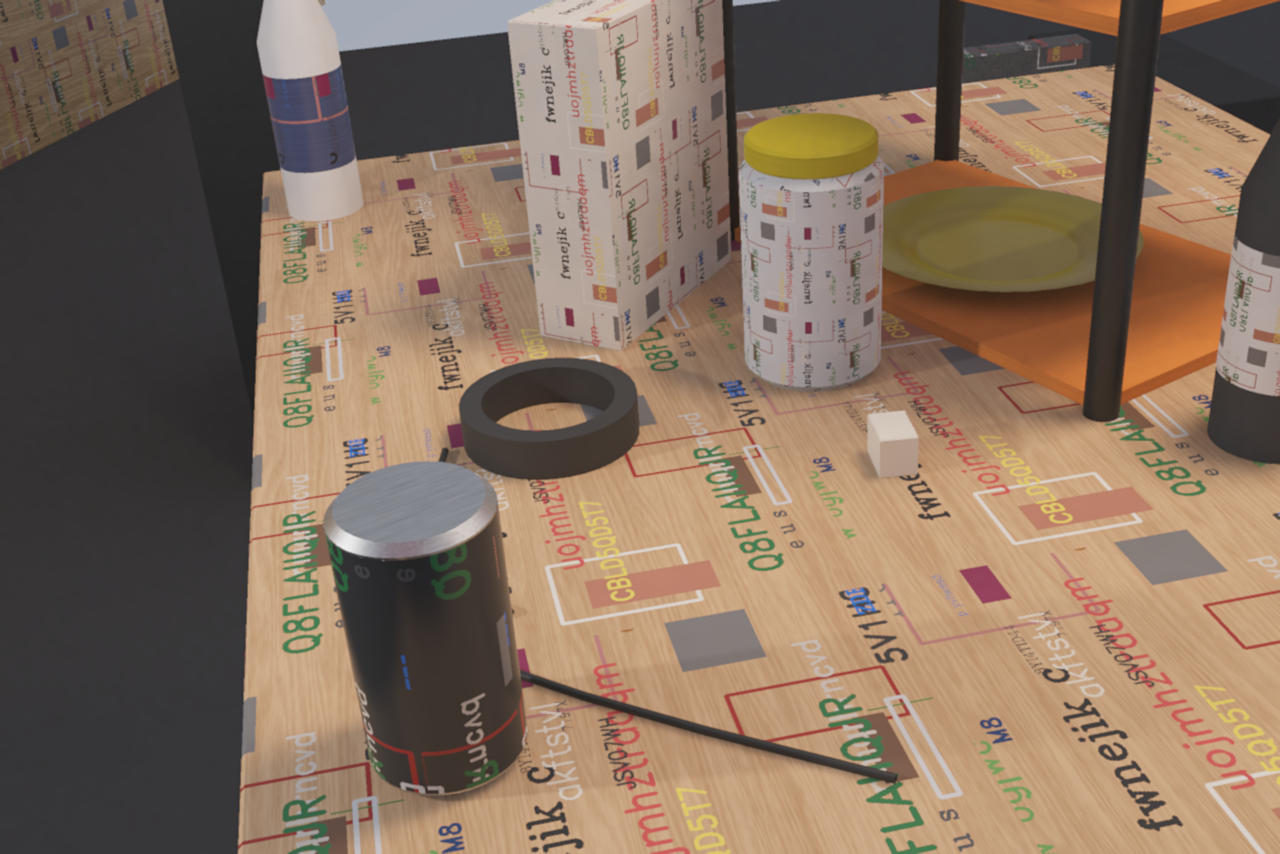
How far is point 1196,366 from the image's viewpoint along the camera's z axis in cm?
86.5

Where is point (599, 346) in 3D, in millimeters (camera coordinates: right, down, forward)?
(-26, -51, 944)

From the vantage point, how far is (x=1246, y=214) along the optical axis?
73.1 cm

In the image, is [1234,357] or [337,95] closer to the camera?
[1234,357]

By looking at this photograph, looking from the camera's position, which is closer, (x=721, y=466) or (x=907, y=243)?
(x=721, y=466)

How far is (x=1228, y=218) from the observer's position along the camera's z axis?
3.494 ft

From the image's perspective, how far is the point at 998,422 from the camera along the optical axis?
2.719 ft

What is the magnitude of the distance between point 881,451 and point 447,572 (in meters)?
0.31

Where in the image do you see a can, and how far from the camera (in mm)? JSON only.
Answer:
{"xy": [428, 625], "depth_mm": 549}

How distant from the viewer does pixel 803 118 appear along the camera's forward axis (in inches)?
33.75

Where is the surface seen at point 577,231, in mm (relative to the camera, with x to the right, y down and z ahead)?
(-38, -120, 911)

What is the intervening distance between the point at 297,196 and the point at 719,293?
1.235ft

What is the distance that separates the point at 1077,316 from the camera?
921mm

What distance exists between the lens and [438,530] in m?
0.54

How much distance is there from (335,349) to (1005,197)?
48.9 cm

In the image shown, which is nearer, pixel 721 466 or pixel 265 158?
pixel 721 466

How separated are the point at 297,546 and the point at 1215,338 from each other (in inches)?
21.47

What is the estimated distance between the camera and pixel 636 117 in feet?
2.94
